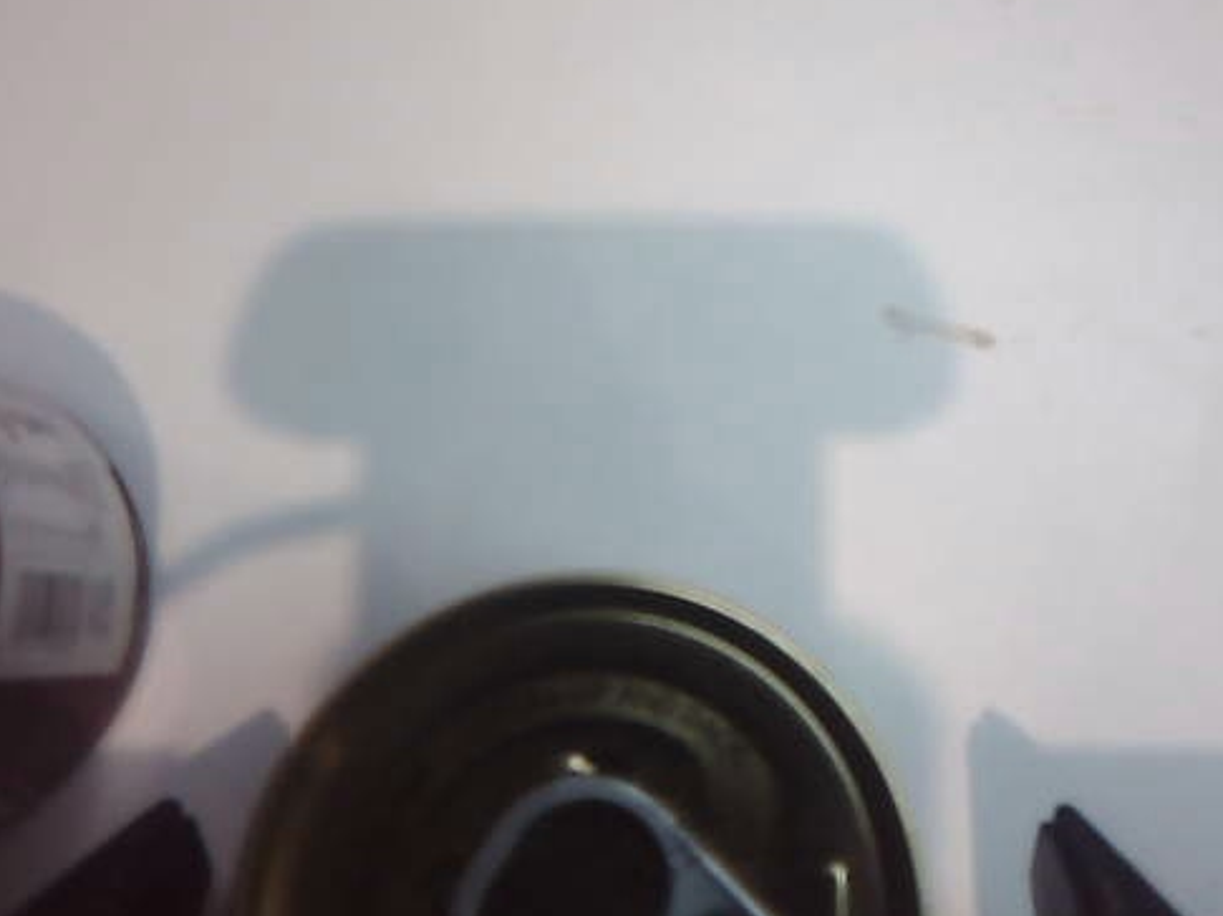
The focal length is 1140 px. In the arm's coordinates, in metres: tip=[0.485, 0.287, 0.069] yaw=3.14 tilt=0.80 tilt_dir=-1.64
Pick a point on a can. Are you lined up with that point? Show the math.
Can: at (639, 682)
Spot straight below the gripper: (620, 846)
Offset right in the picture ≈ 0.001 m
Offset up in the picture ≈ 0.014 m
Picture right, in the arm's axes = (cos(yaw), sin(yaw)) = (cos(3.14), sin(3.14)) = (-1.000, 0.002)
Picture up, in the arm's axes = (-sin(yaw), cos(yaw)) = (-0.002, -1.000)
Move = offset right * picture right + offset up * picture up = 0.001 * (-1.000, 0.002) + 0.014 * (-0.002, -1.000) = (-0.001, -0.014) m
Target = tip + move = (0.485, 0.287) + (-0.001, -0.014) = (0.484, 0.273) m
Distance to move = sqrt((-0.001)^2 + (-0.014)^2) = 0.014 m
Lined up (within 0.02 m)? 0.014 < 0.02, so yes
